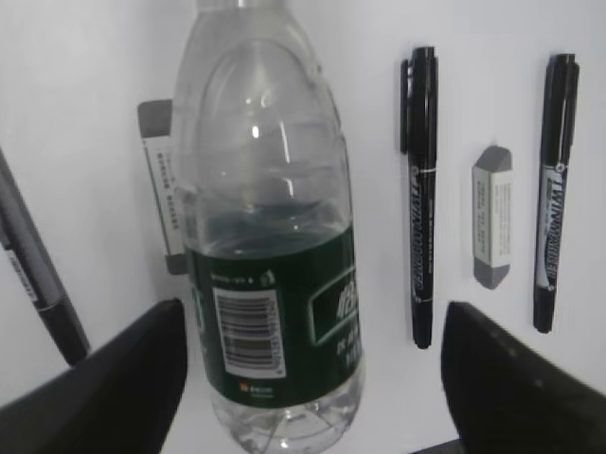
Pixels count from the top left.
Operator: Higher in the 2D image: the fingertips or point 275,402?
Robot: the fingertips
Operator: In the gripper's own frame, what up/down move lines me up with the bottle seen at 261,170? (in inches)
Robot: 1.4 inches up
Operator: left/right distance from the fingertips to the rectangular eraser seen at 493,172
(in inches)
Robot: 3.2 inches to the right
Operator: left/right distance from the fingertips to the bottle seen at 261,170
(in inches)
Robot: 0.6 inches to the left
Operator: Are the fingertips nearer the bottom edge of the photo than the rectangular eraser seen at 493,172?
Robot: yes
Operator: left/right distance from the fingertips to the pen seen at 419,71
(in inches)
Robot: 1.7 inches to the right
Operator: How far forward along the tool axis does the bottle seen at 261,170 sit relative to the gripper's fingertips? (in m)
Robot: around 0.040 metres
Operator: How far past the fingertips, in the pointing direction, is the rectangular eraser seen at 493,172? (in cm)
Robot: around 9.9 centimetres
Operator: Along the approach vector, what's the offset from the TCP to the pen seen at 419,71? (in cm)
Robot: around 9.7 centimetres
